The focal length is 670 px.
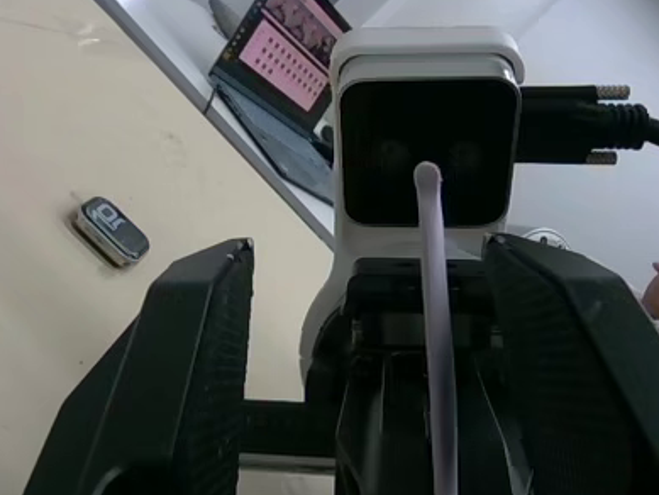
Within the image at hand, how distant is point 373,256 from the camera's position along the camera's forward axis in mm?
179

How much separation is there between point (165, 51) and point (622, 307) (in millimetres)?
965

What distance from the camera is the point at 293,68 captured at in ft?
3.952

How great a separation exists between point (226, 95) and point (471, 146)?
36.24 inches

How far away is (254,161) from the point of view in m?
0.954

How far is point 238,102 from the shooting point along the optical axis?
3.464ft

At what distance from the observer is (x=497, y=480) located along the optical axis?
97 millimetres

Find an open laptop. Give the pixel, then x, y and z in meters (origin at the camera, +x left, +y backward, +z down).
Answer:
(290, 43), at (0.072, -1.159, -0.364)

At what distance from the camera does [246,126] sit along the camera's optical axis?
3.325 ft

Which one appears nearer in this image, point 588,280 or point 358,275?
point 588,280

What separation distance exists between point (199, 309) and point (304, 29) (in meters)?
1.164

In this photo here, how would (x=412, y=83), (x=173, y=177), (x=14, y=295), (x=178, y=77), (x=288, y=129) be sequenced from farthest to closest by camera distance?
(x=288, y=129) > (x=178, y=77) > (x=173, y=177) > (x=14, y=295) > (x=412, y=83)

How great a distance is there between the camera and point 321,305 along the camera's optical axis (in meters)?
0.198

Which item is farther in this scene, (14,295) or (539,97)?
(14,295)

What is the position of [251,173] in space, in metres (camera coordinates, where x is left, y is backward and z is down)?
(0.085, -0.702, -0.079)

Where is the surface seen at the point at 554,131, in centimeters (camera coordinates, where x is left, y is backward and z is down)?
(-5.6, -16.4, -2.9)

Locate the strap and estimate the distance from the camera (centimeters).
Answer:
[436, 350], 10.2 centimeters

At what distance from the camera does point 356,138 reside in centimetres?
16.0
